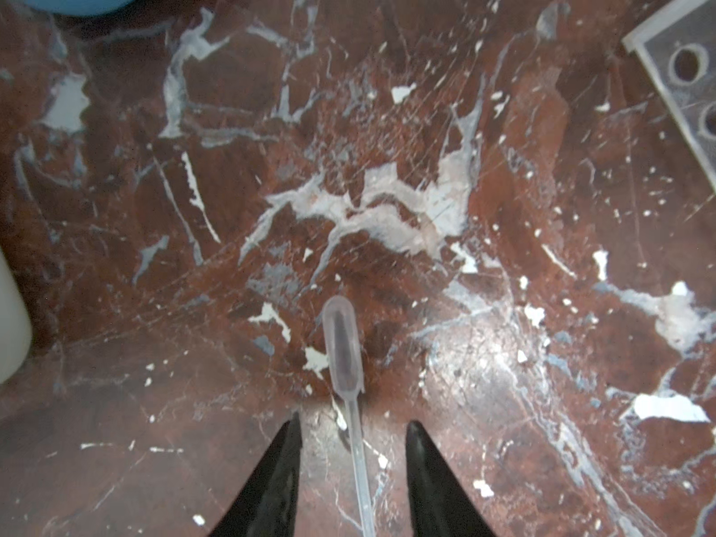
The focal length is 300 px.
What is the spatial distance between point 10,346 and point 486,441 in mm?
177

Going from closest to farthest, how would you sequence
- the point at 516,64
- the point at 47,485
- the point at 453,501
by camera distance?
the point at 453,501 < the point at 516,64 < the point at 47,485

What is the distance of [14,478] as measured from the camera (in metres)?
0.125

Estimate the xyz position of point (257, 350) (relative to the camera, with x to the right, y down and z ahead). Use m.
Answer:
(-0.039, 0.029, 0.115)

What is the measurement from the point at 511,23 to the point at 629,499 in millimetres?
170

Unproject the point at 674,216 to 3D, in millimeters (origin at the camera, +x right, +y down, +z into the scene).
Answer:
(109, -17, 106)

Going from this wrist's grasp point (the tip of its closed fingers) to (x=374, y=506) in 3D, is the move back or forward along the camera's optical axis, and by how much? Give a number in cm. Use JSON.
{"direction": "forward", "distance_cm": 2.8}

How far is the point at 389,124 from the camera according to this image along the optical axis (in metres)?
0.104

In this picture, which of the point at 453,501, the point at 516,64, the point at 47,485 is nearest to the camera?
the point at 453,501

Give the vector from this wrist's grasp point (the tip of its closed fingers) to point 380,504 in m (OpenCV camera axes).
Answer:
(0.012, 0.039, 0.028)

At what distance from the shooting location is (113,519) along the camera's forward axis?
12.6cm

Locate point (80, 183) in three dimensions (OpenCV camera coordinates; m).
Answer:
(-0.103, -0.029, 0.109)

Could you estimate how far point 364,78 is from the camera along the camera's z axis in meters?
0.103

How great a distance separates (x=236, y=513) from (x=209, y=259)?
0.254 feet

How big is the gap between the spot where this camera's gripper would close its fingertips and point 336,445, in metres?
0.030

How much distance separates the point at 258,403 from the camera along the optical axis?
4.65 inches

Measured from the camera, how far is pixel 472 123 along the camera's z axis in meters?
0.104

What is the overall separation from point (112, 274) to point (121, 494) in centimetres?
8.7

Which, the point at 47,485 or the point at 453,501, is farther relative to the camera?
the point at 47,485

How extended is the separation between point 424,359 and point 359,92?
0.303ft

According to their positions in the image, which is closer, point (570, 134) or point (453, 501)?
point (453, 501)

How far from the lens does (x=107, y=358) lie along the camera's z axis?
0.117 m

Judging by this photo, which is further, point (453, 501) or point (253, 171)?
point (253, 171)

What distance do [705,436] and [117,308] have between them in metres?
0.228

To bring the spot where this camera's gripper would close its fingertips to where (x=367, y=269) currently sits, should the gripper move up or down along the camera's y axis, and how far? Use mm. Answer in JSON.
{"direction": "up", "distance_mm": 50}

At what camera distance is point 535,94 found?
102mm

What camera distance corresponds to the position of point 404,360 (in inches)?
4.52
